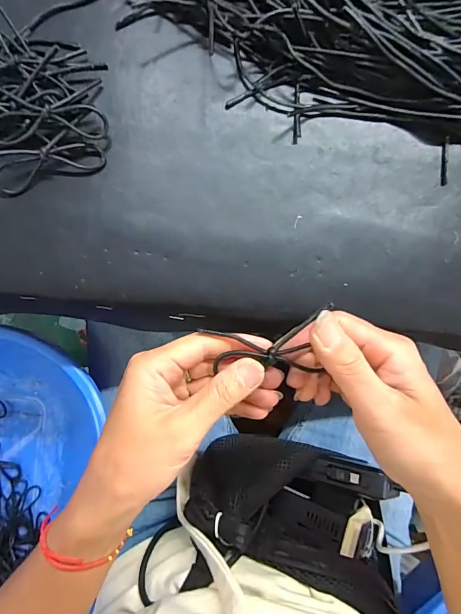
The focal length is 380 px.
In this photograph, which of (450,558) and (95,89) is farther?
(95,89)

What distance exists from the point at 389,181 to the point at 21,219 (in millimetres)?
267

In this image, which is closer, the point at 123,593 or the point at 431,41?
the point at 431,41

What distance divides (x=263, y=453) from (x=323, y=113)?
29.2cm

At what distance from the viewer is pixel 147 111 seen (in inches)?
10.55

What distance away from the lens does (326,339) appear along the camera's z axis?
19.9 centimetres

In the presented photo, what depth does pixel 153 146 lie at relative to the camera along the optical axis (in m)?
0.267

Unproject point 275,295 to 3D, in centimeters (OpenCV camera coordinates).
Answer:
(3.2, -0.8, 28.1)

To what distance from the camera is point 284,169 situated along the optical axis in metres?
0.280

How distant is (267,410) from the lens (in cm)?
23.5

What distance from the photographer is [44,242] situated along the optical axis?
26.0 cm

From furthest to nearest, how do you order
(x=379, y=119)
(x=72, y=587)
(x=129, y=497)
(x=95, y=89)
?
(x=379, y=119), (x=95, y=89), (x=72, y=587), (x=129, y=497)

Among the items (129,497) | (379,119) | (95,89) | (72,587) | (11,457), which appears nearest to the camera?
(129,497)

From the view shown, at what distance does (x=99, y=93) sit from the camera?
0.259 m

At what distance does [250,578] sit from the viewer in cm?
29.6

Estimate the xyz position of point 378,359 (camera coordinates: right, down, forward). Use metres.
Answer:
(0.080, 0.028, 0.212)

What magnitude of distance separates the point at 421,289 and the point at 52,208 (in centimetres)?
27.4

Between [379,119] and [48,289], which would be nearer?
[48,289]

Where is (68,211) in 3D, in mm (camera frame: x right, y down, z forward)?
(-114, -67, 263)

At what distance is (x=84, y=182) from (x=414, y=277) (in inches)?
9.81

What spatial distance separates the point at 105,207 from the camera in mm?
267

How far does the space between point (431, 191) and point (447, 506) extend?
0.707 feet

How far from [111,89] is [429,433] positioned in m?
0.288
